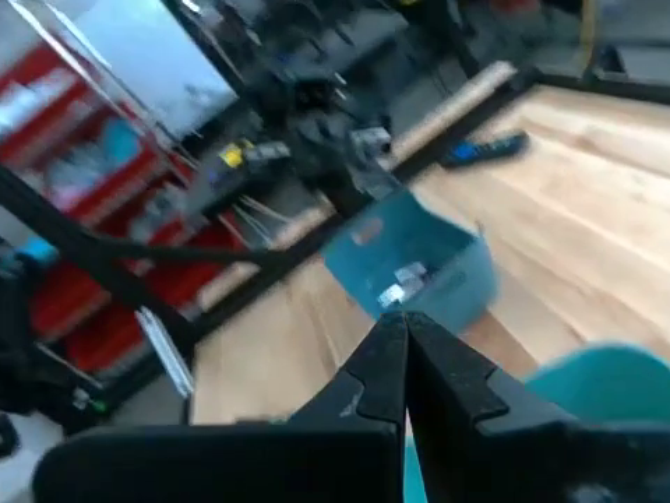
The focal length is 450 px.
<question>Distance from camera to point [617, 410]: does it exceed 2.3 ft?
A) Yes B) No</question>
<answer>B</answer>
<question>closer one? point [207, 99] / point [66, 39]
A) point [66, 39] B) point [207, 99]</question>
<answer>A</answer>
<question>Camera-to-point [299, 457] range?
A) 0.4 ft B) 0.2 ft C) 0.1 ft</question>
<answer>C</answer>
